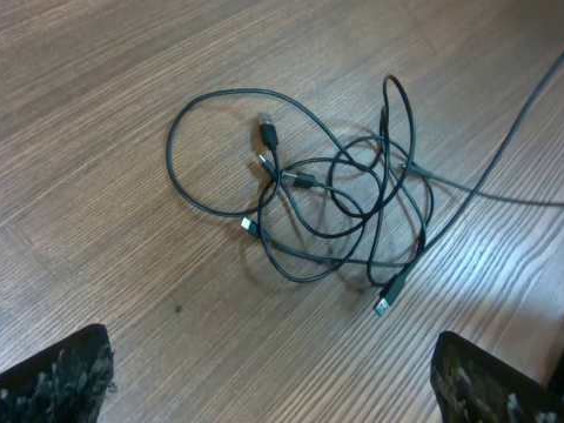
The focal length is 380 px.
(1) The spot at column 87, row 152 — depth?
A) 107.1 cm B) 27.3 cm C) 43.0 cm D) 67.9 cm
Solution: B
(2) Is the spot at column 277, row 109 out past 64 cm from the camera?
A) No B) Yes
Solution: A
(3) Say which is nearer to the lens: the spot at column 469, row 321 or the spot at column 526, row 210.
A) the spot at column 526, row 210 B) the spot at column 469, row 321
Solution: B
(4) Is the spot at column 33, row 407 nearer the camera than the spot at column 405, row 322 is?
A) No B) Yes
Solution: B
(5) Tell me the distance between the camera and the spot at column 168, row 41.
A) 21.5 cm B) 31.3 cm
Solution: B
